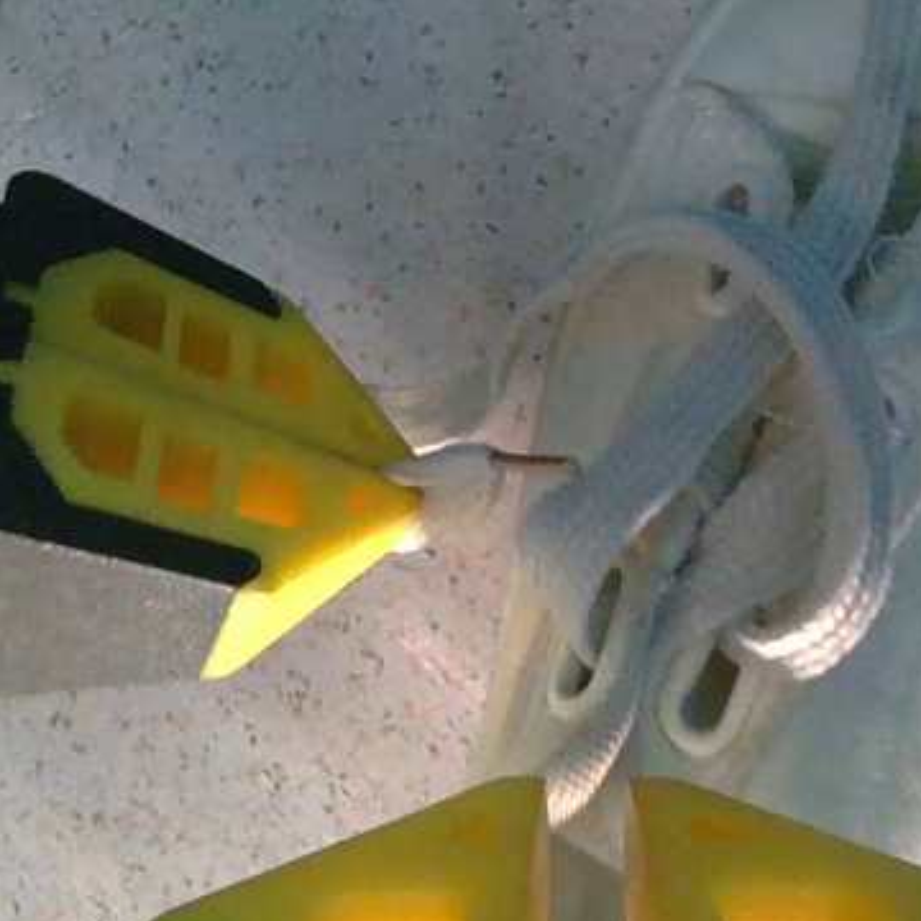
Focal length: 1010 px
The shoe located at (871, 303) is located 82 mm from the end effector's fingertips.
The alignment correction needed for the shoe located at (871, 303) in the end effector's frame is 40 mm right and 30 mm up.
